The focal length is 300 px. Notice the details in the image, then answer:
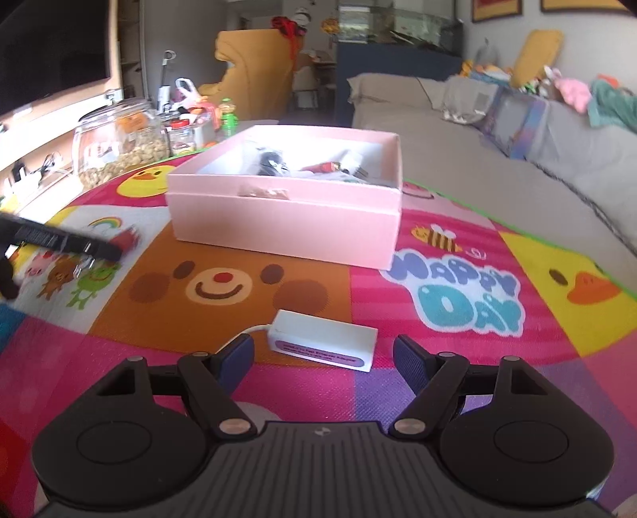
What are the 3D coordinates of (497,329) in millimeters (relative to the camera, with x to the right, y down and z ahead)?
(130, 45, 190)

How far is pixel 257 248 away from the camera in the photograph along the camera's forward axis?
0.244m

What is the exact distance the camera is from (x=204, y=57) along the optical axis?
3.040 metres

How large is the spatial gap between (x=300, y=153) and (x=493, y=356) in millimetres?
327

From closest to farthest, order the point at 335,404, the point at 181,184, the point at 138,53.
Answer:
the point at 335,404, the point at 181,184, the point at 138,53

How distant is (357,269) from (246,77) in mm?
1964

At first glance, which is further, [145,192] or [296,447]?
[145,192]

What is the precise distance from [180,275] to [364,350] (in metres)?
0.160

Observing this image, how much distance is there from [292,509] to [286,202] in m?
0.198

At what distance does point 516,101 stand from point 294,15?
511.3 centimetres

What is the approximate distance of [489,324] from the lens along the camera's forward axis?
0.192 metres

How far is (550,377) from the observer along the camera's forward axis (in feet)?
0.511

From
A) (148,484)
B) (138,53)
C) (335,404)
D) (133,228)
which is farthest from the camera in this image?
(138,53)

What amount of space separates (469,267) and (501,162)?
72.4 centimetres

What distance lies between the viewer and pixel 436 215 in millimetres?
316

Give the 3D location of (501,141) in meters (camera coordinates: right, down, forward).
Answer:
(0.717, -0.509, 0.945)

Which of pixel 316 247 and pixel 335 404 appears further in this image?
pixel 316 247

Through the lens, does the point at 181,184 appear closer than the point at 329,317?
No

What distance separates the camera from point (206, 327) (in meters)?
0.182

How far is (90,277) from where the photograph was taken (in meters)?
0.217

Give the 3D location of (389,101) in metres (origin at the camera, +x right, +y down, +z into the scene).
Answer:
(0.448, -1.104, 1.698)

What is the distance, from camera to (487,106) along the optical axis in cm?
114.5

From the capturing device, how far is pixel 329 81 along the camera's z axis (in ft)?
11.201
